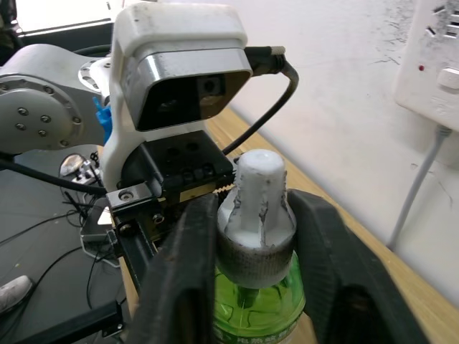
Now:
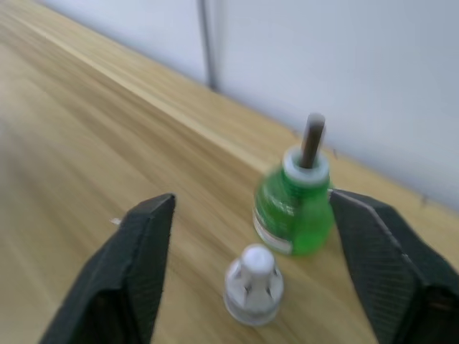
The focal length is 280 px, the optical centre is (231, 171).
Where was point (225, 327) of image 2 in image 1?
out of view
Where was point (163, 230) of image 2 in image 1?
on the gripper
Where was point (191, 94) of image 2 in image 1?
hidden
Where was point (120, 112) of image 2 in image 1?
hidden
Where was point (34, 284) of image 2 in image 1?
out of view
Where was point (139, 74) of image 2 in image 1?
hidden
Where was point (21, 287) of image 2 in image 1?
out of view
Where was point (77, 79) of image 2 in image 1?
hidden
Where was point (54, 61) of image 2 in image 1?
hidden
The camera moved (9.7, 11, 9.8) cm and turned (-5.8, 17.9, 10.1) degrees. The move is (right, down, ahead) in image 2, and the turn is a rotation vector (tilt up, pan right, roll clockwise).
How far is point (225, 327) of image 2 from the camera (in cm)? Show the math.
In image 1: out of view, so can't triangulate
Estimated depth ≈ 13.7 cm
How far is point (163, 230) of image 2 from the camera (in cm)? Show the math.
In image 1: it moves with the camera, so can't triangulate
Estimated depth ≈ 8.8 cm
